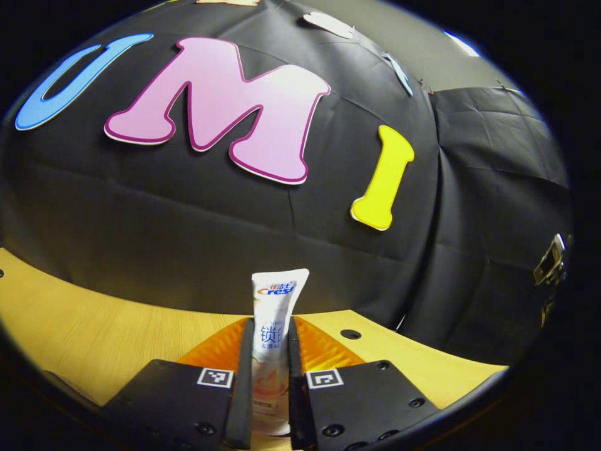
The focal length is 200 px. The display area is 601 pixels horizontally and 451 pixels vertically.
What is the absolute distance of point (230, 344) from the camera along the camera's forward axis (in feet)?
0.299

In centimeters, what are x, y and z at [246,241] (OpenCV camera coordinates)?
(-9.1, 3.1, 32.8)

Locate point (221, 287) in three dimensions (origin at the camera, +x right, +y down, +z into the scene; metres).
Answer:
(-0.141, 0.129, 0.325)

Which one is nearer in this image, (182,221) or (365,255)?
(182,221)

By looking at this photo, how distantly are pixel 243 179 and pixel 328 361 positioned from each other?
295 mm

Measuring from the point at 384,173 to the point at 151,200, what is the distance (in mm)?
516

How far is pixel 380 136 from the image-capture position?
0.456 meters

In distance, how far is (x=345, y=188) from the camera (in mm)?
416

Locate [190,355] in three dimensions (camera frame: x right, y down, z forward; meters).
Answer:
(-0.054, 0.078, 0.071)

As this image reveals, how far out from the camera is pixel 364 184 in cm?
44.6

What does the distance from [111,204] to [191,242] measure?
0.154 meters

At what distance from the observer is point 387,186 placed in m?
0.492

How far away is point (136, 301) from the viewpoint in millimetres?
259

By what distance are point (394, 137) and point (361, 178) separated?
218mm

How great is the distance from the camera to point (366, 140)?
1.416 ft

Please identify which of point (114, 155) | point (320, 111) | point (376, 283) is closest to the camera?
point (114, 155)

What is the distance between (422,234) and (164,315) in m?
0.819

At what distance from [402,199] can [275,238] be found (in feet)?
1.365

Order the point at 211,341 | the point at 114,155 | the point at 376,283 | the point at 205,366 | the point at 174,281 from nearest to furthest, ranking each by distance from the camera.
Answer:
1. the point at 205,366
2. the point at 211,341
3. the point at 114,155
4. the point at 174,281
5. the point at 376,283

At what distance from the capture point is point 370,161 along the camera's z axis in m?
0.447

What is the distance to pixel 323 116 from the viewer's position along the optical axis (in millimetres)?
358

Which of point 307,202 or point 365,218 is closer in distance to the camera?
point 307,202

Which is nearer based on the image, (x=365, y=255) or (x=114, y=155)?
(x=114, y=155)
